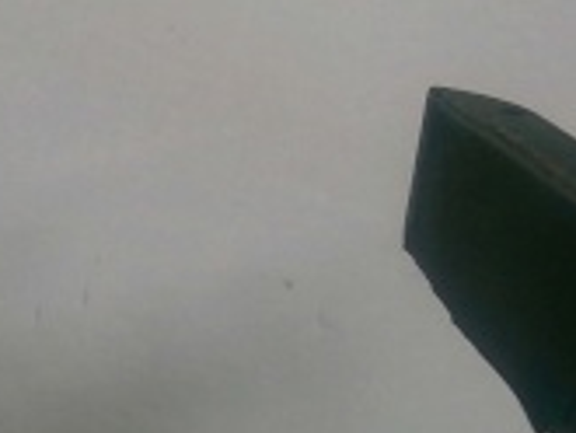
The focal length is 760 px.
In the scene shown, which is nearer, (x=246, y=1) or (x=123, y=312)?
(x=123, y=312)

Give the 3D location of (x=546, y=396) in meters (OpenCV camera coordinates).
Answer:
(0.028, 0.020, 0.093)

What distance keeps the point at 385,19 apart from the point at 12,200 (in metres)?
0.13

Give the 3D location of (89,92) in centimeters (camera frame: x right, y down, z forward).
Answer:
(-5.0, -3.1, 18.4)

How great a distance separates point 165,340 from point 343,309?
3.8 centimetres

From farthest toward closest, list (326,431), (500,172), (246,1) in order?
(246,1) > (326,431) > (500,172)

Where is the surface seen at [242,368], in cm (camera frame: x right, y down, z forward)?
(-0.9, 2.9, 14.7)

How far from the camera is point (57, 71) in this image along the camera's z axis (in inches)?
7.31

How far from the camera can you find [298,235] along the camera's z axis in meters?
0.17

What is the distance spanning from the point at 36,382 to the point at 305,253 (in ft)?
0.21

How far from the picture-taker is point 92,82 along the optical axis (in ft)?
0.61

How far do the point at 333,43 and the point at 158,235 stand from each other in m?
0.09

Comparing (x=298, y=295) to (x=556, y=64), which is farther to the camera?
(x=556, y=64)

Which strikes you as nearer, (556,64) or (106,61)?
(106,61)

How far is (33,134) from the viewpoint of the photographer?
17.0 centimetres

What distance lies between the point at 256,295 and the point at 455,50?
0.368 feet

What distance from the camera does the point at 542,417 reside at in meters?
0.09

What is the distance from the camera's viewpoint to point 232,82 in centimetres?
20.0

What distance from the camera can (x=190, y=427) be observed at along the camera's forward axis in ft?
0.45

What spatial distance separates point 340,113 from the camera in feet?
0.66

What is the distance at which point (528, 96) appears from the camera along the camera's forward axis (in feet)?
0.74

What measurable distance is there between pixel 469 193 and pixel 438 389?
2.57 inches

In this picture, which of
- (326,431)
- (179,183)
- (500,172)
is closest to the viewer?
(500,172)
